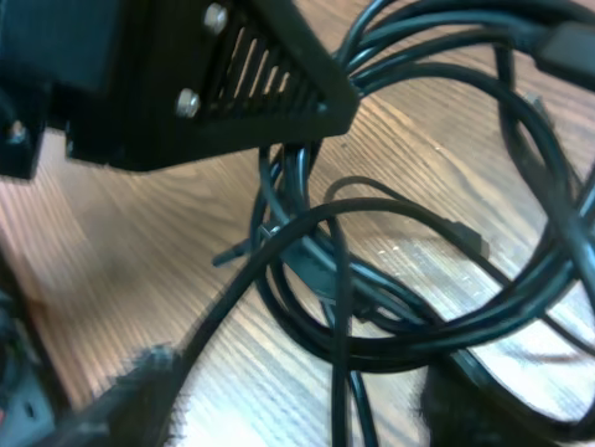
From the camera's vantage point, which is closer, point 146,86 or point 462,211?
point 146,86

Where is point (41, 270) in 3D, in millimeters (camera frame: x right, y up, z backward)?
(-252, -46, -399)

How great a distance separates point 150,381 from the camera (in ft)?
0.242

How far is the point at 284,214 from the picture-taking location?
138 millimetres

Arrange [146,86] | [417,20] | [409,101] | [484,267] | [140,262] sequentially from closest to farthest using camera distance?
[146,86]
[417,20]
[484,267]
[409,101]
[140,262]

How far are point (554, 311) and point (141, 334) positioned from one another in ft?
1.037

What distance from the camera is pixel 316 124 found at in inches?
5.23

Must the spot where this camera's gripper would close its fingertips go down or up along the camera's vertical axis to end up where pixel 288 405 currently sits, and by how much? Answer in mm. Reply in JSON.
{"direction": "down", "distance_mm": 97}

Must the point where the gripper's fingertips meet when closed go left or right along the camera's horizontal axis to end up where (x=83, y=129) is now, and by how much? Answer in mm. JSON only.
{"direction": "left", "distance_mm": 48}

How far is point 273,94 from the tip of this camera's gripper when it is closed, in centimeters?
7.6

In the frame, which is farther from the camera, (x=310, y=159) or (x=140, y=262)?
(x=140, y=262)

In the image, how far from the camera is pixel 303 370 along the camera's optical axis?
0.296m

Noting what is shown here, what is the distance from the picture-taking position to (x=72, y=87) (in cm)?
6.8

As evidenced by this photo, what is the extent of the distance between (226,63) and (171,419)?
0.084m

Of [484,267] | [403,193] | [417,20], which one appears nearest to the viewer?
[417,20]

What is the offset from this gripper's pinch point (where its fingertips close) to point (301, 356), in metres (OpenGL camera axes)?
(0.001, -0.065, -0.204)

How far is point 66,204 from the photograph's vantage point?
0.416 metres

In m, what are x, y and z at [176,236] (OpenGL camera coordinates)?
(-0.109, -0.012, -0.365)

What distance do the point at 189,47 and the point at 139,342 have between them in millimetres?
308

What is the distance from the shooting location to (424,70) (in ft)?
0.464

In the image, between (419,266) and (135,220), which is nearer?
(419,266)

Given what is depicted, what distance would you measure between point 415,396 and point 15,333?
0.336m

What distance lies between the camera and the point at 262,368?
1.003ft

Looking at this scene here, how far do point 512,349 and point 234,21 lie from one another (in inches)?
10.31

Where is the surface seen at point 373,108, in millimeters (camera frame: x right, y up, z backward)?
(66, 99, -346)

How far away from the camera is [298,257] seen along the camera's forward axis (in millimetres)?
130

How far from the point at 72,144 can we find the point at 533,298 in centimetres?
10.9
